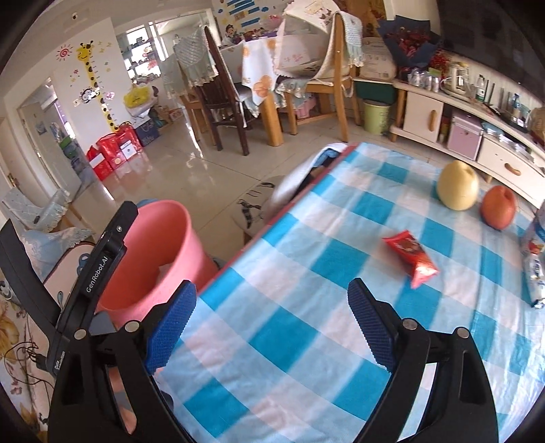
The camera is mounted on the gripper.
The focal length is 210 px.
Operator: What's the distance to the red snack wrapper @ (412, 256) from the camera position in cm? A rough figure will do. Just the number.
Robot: 20
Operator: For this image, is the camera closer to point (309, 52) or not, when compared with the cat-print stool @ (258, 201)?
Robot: No.
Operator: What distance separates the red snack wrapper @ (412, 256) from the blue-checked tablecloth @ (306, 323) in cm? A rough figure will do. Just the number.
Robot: 14
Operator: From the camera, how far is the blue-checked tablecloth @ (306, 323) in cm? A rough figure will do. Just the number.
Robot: 21
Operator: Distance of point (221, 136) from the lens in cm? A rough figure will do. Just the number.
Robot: 177
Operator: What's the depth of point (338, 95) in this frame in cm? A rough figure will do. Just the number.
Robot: 107
